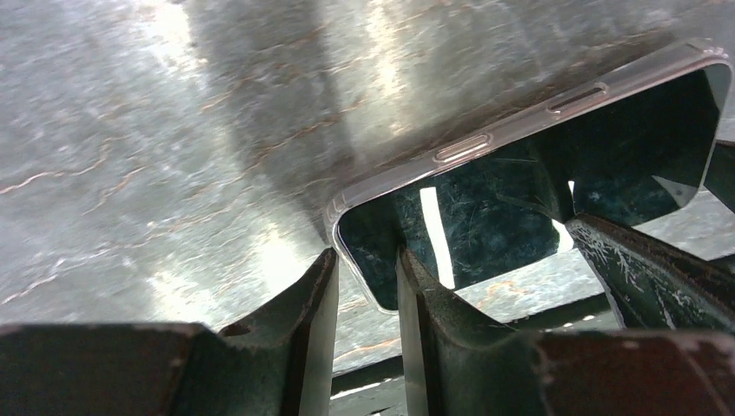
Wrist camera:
Is the gap between the fingertips and the phone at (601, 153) smaller than 17 cm? Return a boolean.
=> true
